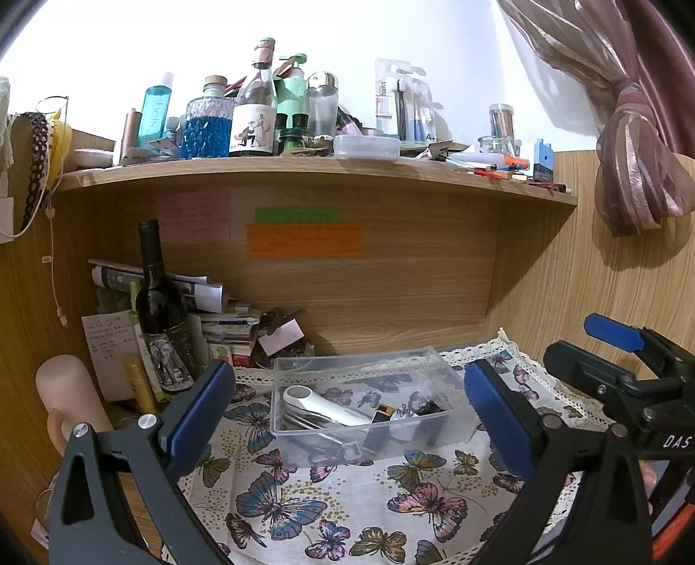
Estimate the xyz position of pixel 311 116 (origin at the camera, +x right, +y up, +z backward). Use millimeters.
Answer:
(-51, 230, -335)

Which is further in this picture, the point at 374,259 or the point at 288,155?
the point at 374,259

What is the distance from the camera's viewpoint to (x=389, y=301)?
0.557m

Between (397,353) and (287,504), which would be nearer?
(287,504)

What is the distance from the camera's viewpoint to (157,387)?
0.333 m

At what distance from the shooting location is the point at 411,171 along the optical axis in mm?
274

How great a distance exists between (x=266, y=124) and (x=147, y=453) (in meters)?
0.307

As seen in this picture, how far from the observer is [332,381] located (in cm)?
46.5

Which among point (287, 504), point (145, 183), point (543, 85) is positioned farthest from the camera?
point (543, 85)

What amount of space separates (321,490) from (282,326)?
26.8cm

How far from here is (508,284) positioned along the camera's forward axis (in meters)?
0.533

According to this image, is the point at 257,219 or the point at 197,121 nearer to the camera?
the point at 197,121

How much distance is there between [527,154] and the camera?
1.279 ft

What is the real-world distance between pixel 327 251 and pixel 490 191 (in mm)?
297

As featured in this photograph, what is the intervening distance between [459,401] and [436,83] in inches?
23.75

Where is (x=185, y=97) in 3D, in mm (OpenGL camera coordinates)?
(-301, 342, -368)

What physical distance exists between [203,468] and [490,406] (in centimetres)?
34.0

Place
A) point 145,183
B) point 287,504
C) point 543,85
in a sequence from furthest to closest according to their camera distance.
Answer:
point 543,85, point 145,183, point 287,504

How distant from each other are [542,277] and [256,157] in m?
0.509

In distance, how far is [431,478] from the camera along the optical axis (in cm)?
26.8

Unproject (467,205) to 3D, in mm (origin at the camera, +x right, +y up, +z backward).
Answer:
(251, 160, -532)

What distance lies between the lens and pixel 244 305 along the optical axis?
0.463 meters

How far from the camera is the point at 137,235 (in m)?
0.409
